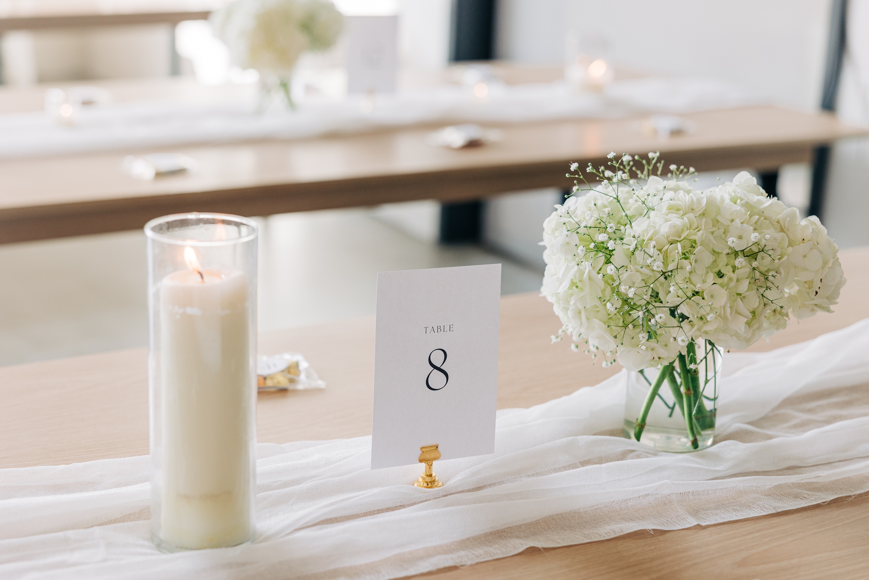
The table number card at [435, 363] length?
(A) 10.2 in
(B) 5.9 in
(B) 5.9 in
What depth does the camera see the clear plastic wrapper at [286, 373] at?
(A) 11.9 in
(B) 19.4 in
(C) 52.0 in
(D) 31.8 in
(C) 52.0 in
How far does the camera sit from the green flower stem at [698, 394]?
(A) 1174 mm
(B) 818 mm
(A) 1174 mm
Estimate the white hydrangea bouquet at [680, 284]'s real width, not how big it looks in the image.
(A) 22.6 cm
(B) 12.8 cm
(A) 22.6 cm
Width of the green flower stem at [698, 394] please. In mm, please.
7 mm.
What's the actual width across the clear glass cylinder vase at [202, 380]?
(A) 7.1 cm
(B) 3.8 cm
(A) 7.1 cm
